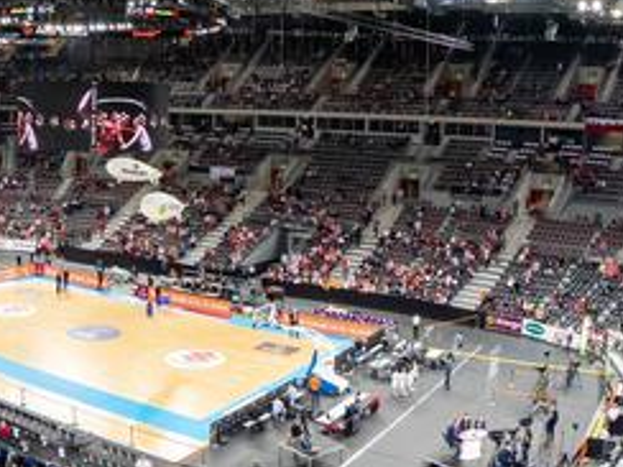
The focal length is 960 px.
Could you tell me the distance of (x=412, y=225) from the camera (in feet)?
141

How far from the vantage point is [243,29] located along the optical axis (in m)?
57.3

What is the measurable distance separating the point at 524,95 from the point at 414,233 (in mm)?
10895

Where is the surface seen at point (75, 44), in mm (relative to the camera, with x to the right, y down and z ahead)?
(-15289, -12204, 59906)

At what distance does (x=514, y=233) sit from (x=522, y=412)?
14.6 metres

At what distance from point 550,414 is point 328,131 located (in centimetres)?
2751

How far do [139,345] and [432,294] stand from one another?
37.8ft

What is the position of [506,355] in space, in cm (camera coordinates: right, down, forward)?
(627, 391, 3308)

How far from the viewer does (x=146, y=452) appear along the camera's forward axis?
23.9 m

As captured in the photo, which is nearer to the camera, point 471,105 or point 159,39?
point 471,105

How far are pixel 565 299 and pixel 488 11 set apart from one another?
19034mm

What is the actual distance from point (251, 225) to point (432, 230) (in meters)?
8.68

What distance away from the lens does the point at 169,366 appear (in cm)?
3137

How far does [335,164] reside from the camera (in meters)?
48.5

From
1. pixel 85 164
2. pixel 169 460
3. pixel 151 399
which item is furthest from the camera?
pixel 85 164

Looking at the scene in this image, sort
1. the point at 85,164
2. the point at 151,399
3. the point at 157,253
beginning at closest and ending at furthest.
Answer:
the point at 151,399
the point at 157,253
the point at 85,164

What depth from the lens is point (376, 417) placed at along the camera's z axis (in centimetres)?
2698

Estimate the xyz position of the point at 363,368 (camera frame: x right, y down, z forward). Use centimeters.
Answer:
(153, 414, 3100)

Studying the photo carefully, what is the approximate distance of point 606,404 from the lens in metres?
26.8

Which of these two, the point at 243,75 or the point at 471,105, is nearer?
the point at 471,105

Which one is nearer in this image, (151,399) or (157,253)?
(151,399)

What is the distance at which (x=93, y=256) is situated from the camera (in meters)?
45.9

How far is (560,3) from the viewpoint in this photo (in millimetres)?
36311
